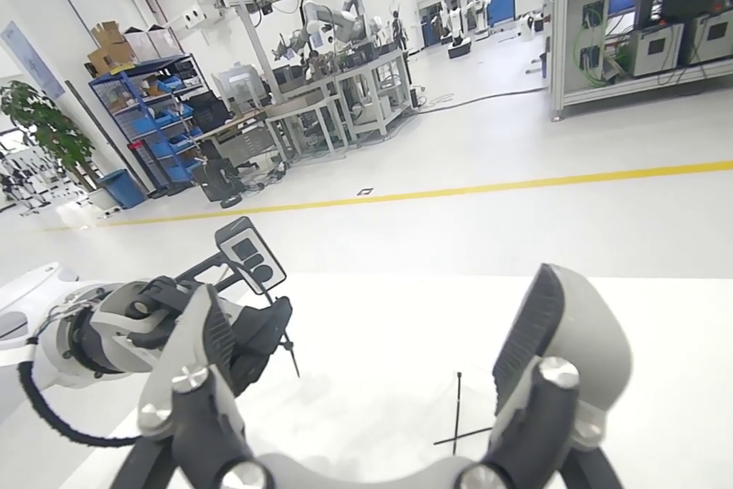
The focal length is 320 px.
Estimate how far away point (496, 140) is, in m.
2.774
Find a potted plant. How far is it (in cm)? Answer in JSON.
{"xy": [30, 110], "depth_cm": 393.7}
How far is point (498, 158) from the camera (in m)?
2.468
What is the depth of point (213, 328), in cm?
10.1
